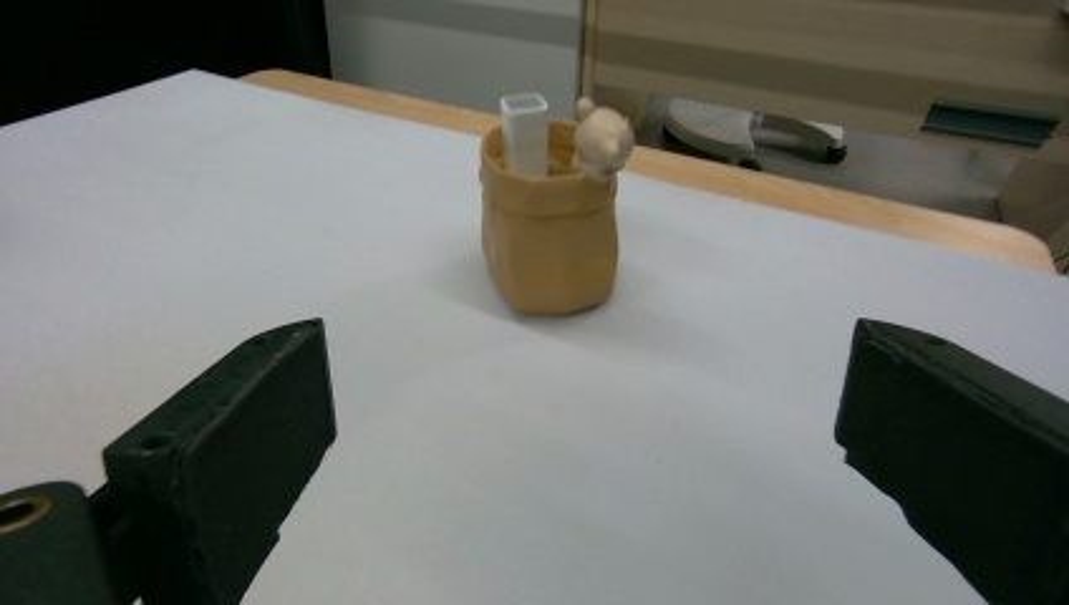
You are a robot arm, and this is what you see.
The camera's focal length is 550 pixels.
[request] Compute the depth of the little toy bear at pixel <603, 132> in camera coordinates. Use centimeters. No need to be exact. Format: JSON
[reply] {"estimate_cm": 24}
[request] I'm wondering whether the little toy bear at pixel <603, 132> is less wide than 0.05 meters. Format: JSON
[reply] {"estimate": true}
